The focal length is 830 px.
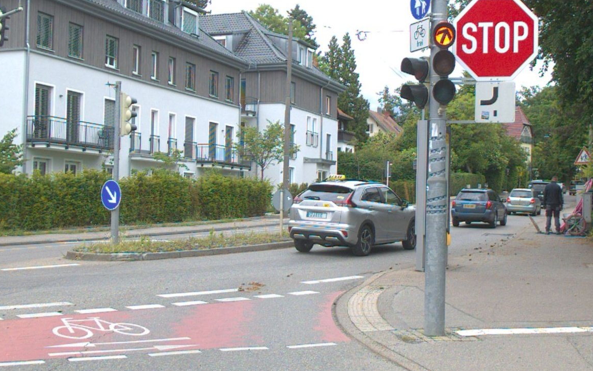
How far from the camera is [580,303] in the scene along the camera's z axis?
36.7 feet

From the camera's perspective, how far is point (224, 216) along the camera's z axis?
122 feet

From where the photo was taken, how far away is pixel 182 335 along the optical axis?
8.66 m

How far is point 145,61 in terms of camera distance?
1718 inches

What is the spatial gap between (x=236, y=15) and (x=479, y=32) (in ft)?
197

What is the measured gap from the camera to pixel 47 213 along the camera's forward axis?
29018 mm

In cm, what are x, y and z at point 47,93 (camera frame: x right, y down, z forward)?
(-1111, -392, 3688)

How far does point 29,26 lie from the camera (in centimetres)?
3542

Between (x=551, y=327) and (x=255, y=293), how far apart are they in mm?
4519

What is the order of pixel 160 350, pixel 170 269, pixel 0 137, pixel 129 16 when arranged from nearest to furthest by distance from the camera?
pixel 160 350
pixel 170 269
pixel 0 137
pixel 129 16

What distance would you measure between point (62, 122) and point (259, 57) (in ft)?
82.8

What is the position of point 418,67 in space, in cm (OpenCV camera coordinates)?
(133, -123, 907)

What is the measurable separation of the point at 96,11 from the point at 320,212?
24608 mm

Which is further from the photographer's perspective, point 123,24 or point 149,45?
point 149,45

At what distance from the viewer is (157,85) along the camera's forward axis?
4497cm

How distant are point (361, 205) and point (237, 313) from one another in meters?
8.63

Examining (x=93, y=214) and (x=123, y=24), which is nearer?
(x=93, y=214)

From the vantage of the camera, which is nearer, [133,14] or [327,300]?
[327,300]

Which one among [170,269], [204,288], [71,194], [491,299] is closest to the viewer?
[491,299]

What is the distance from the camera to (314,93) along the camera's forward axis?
2552 inches

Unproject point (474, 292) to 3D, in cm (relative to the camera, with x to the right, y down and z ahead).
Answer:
(262, 150, 1216)

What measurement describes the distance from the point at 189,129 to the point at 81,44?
34.4 feet

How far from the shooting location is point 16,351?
7698mm
